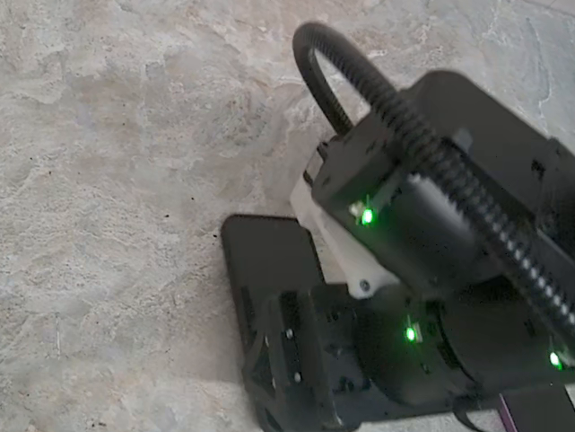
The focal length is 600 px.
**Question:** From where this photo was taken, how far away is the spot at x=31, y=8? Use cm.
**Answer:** 44.8 cm

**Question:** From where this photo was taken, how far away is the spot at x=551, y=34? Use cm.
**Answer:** 86.2 cm

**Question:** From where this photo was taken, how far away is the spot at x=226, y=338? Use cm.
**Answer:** 42.0 cm

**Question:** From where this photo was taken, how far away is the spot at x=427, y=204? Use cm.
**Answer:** 23.1 cm

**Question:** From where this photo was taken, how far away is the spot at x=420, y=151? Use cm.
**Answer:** 21.2 cm

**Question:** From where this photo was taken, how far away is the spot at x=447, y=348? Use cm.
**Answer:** 29.1 cm

